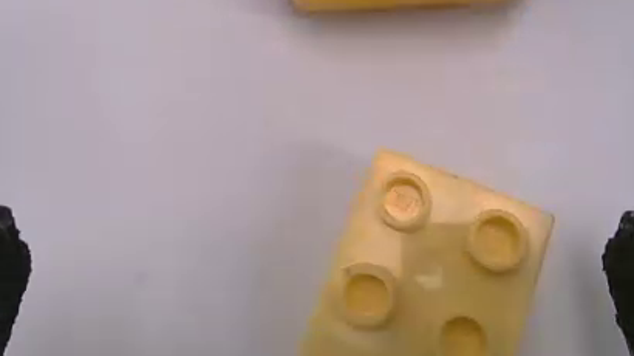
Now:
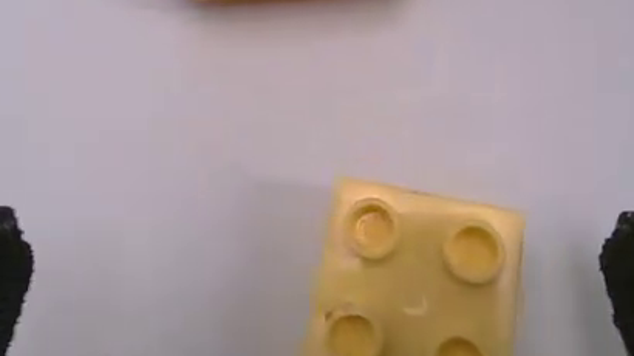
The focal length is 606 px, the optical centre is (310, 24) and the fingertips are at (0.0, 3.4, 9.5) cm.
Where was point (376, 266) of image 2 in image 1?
[399, 235]
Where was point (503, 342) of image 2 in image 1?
[511, 330]
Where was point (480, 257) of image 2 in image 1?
[502, 247]
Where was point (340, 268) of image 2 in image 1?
[365, 231]
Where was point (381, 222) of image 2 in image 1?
[412, 195]
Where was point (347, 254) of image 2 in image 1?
[373, 219]
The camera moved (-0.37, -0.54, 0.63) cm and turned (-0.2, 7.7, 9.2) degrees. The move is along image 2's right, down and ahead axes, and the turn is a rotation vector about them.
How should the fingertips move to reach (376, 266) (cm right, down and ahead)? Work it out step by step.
Match in image 1: (399, 235)
Lens distortion: small
With the camera's turn undone = (399, 235) rotated by (0.2, -7.7, -9.2) degrees = (349, 219)
Disparity in y = 219 - 266 = -47 px
Pixels from centre = 219 - 24 = 195 px
Depth = (focal length * move down - pixels from centre * move ahead) / disparity = (606 * (-0.54) - 195 * 0.63) / (-47) = (-327.24 - 122.85) / (-47) = -450.09 / (-47) = 9.6 cm
Right of the camera = (x - centre x) * depth / focal length = (376 - 310) * 9.6 / 606 = 1.0 cm
Down from the camera = (y - centre y) * depth / focal length = (266 - 24) * 9.6 / 606 = 3.8 cm
Offset = (right, down, depth) - fingertips = (1.0, 3.8, 9.6) - (0.0, 3.4, 9.5) = (1.0, 0.4, 0.1) cm
Is that point where the fingertips would close? yes
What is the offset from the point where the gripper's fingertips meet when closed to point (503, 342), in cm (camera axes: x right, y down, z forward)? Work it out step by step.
Match in image 1: (511, 330)
Lens distortion: small
With the camera's turn undone = (511, 330) rotated by (0.2, -7.7, -9.2) degrees = (468, 287)
Disparity in y = 287 - 342 = -55 px
Pixels from centre = 287 - 24 = 263 px
Depth = (focal length * move down - pixels from centre * move ahead) / disparity = (606 * (-0.54) - 263 * 0.63) / (-55) = (-327.24 - 165.69) / (-55) = -492.93 / (-55) = 9.0 cm
Right of the camera = (x - centre x) * depth / focal length = (503 - 310) * 9.0 / 606 = 2.9 cm
Down from the camera = (y - centre y) * depth / focal length = (342 - 24) * 9.0 / 606 = 4.7 cm
Offset = (right, down, depth) - fingertips = (2.9, 4.7, 9.0) - (0.0, 3.4, 9.5) = (2.9, 1.3, -0.5) cm
Is that point where the fingertips would close? maybe
